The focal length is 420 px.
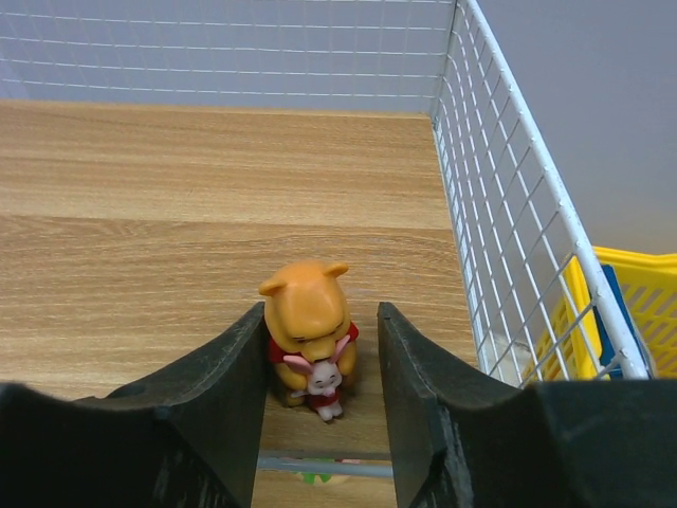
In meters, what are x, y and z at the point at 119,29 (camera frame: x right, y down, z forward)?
(-0.117, -0.120, 0.216)

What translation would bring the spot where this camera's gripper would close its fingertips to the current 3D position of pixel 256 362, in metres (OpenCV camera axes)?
(-0.019, 0.011, -0.027)

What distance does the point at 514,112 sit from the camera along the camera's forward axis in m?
0.13

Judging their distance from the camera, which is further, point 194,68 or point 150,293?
point 194,68

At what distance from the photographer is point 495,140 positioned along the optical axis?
0.14 metres

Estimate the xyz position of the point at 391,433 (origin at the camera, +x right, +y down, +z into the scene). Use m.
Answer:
(0.014, 0.050, 0.117)

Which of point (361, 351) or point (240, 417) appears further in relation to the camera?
point (361, 351)

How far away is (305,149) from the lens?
221 millimetres

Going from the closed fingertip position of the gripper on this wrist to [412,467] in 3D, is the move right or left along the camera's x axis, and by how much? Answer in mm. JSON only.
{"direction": "right", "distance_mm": 21}

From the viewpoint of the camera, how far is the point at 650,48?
0.31 m

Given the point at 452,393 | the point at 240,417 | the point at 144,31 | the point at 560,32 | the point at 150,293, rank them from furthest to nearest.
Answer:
1. the point at 560,32
2. the point at 144,31
3. the point at 150,293
4. the point at 240,417
5. the point at 452,393

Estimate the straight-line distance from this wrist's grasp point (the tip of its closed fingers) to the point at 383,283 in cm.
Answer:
3.0

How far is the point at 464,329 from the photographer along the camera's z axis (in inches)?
6.06

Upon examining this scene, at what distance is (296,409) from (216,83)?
0.619 feet

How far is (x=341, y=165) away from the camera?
8.39 inches

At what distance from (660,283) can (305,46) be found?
40.4 centimetres

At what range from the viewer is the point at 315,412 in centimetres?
13.4

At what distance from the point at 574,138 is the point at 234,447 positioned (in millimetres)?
389

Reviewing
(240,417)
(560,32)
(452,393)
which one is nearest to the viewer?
(452,393)

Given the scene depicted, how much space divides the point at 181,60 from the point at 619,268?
1.354ft

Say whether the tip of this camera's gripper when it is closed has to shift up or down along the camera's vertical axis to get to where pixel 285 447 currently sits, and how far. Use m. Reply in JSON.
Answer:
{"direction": "down", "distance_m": 0.039}

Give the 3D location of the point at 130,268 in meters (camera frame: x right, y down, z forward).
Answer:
(-0.086, 0.005, 0.169)

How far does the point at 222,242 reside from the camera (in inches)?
7.02

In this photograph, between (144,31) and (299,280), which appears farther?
(144,31)

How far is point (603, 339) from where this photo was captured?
348 mm

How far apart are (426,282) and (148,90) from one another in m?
0.20

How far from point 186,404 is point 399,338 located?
0.06 meters
